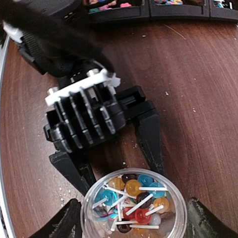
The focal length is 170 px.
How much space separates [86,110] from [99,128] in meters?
0.017

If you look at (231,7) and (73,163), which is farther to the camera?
(231,7)

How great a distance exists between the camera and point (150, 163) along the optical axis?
148mm

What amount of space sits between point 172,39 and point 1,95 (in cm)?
33.6

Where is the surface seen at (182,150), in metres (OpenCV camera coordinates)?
(0.085, 0.043, 0.211)

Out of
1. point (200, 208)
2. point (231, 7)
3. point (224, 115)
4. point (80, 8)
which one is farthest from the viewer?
point (231, 7)

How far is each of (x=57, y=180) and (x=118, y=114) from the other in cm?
15.0

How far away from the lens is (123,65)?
25.9 centimetres

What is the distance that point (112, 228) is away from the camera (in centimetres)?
11.7

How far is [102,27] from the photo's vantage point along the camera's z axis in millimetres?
291

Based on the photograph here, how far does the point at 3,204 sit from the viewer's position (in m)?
0.204

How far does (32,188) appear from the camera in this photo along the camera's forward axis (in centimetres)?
21.1

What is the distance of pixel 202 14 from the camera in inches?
9.74

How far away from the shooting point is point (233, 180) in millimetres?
190

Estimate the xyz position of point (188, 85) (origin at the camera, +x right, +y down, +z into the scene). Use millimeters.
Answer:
(106, -52, 240)

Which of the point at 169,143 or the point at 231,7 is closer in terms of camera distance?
the point at 169,143

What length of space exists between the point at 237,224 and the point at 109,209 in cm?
20.1
